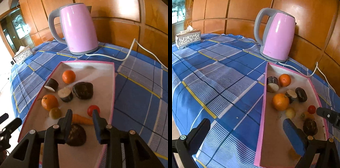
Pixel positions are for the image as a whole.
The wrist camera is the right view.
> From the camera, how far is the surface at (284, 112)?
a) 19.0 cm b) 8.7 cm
a) 19.0 cm
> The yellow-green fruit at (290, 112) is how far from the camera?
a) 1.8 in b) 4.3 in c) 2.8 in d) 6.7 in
d) 6.7 in
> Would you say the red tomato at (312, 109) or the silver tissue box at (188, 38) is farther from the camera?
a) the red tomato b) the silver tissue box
b) the silver tissue box
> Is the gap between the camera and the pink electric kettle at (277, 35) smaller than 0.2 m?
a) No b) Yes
a) No
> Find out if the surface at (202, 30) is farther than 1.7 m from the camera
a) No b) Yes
a) No
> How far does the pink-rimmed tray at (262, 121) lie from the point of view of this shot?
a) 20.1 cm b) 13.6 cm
b) 13.6 cm
